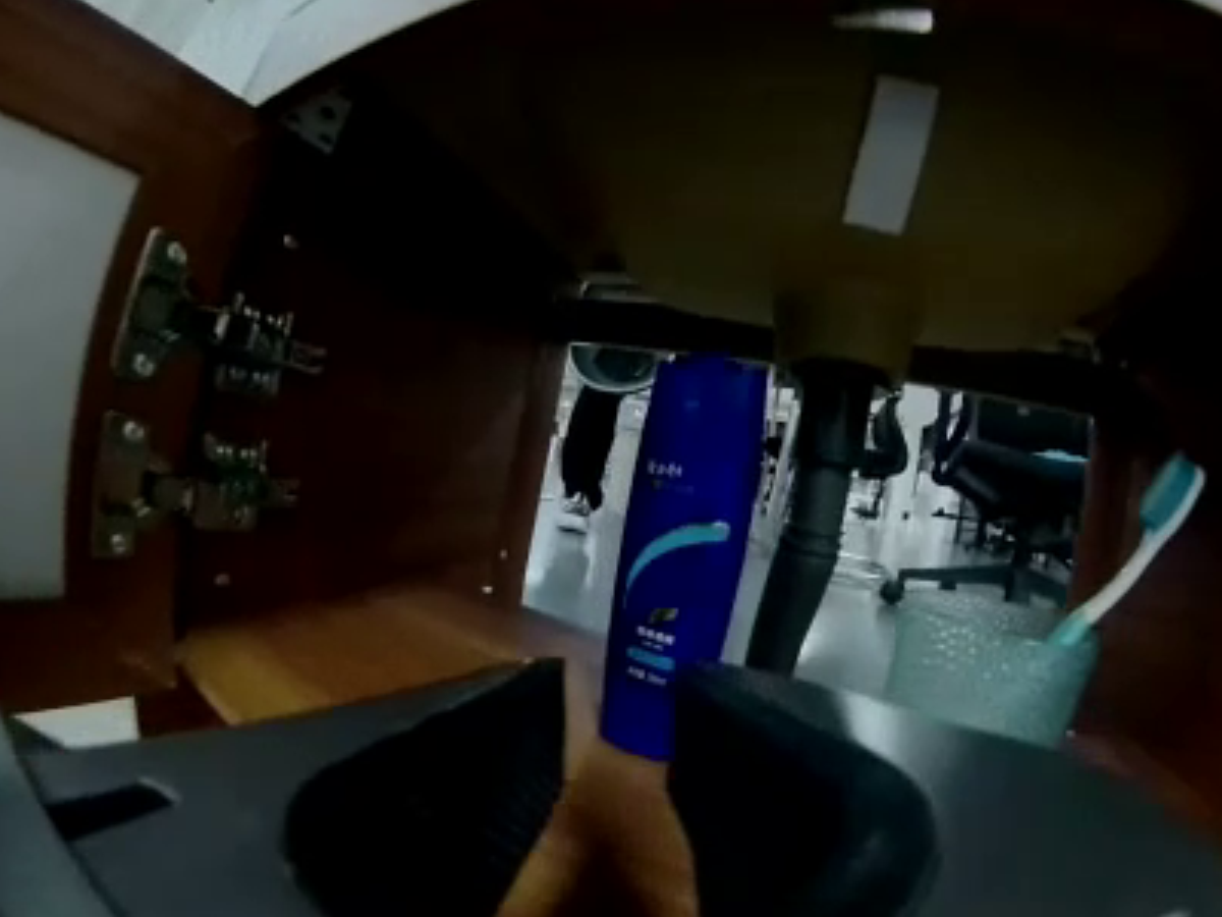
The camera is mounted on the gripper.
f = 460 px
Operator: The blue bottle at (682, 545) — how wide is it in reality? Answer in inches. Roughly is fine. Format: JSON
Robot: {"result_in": 2}
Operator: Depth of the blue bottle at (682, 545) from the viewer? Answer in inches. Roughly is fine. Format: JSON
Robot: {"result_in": 7}
